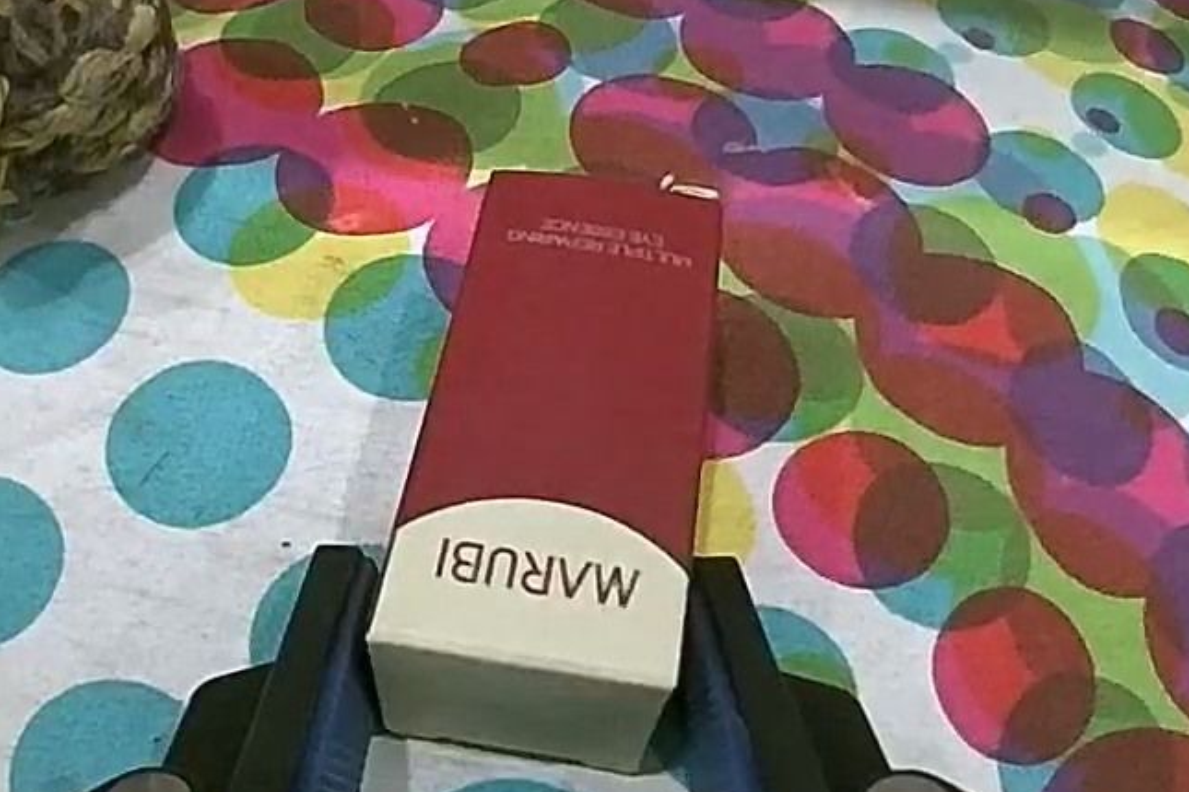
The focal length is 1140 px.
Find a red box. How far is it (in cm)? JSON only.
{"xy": [529, 608], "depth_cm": 9.9}
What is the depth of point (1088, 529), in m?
0.136
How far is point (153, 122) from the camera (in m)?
0.158
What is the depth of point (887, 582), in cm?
13.0
